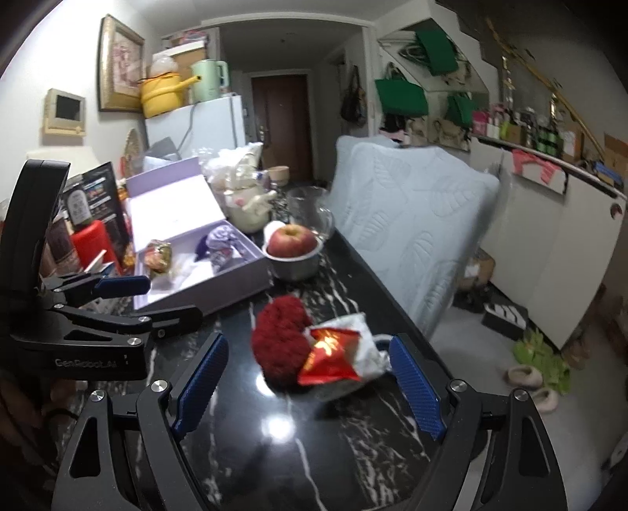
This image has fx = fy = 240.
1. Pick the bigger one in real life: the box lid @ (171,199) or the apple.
the box lid
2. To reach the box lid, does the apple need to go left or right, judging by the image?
left
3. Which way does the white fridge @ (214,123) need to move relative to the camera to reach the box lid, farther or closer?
closer
